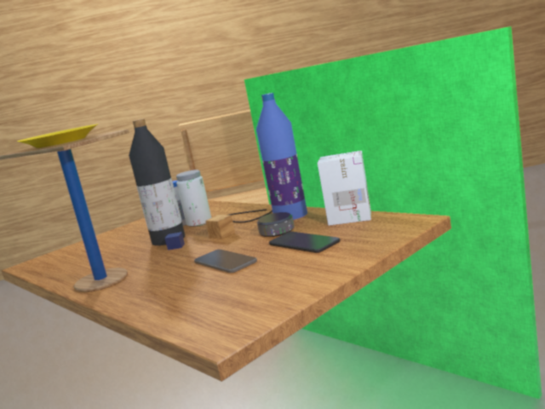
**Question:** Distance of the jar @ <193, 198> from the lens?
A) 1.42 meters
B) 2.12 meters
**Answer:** A

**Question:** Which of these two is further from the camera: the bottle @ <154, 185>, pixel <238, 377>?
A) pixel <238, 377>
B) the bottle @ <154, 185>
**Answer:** A

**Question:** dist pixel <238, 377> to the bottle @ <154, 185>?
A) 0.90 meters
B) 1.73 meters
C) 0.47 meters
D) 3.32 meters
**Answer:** A

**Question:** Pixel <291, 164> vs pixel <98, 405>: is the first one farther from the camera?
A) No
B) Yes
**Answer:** A

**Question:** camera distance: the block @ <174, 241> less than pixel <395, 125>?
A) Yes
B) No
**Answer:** A

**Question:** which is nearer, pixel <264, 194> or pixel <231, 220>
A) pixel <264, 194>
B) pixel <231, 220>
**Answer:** B

